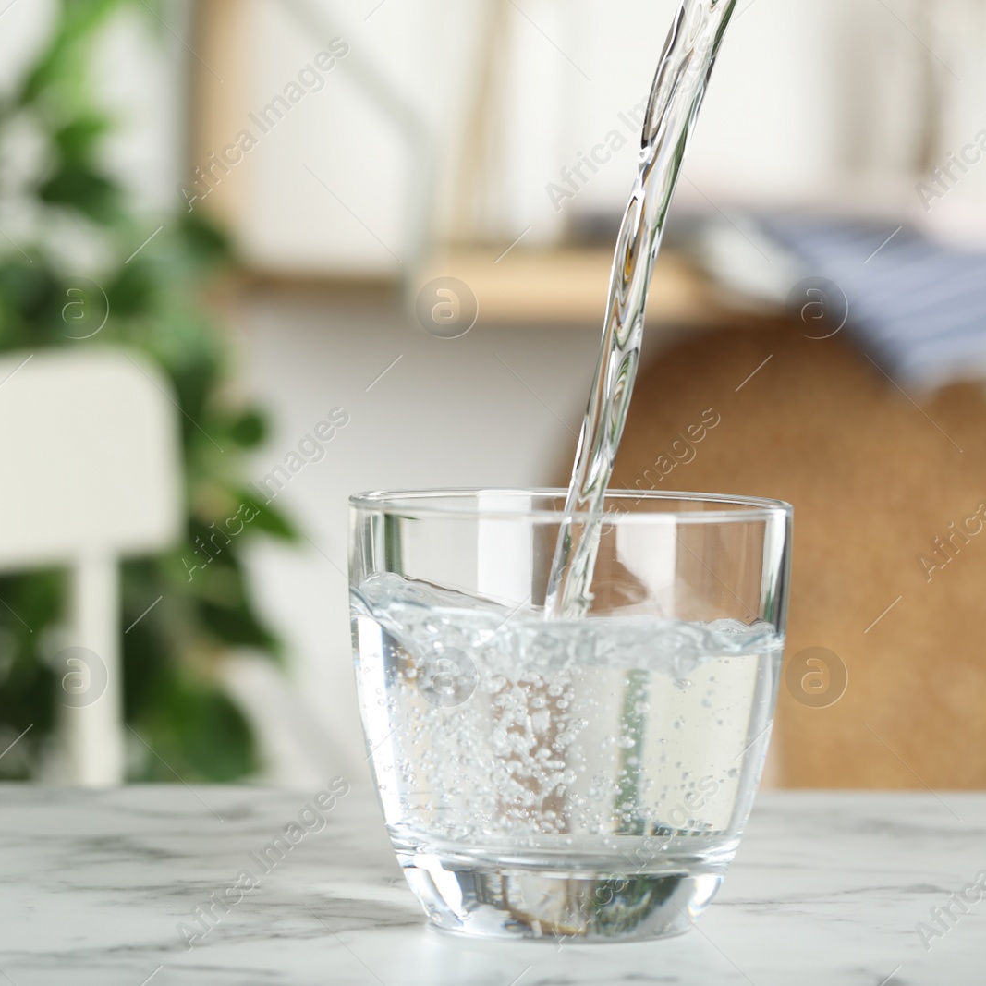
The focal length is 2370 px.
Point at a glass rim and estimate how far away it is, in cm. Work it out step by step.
Location: (541, 513)
Edge pixels: (350, 500), (789, 509)
Size in pixels = √((789 − 350)² + (509 − 500)²) = 439 px
Actual size ≈ 8.7 cm
Distance = focal length × actual size ÷ size in pixels = 2370 × 8.7 ÷ 439 = 47.0 cm
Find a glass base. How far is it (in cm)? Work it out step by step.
Location: (558, 902)
Edge pixels: (410, 887), (706, 905)
Size in pixels = √((706 − 410)² + (905 − 887)²) = 297 px
Actual size ≈ 5.7 cm
Distance = focal length × actual size ÷ size in pixels = 2370 × 5.7 ÷ 297 = 45.5 cm
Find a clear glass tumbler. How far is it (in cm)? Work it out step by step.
Location: (567, 702)
Edge pixels: (563, 494), (567, 933)
Size in pixels = √((567 − 563)² + (933 − 494)²) = 439 px
Actual size ≈ 8.4 cm
Distance = focal length × actual size ÷ size in pixels = 2370 × 8.4 ÷ 439 = 45.3 cm
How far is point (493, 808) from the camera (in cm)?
45.2
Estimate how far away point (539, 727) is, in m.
0.448
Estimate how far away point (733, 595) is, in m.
0.458
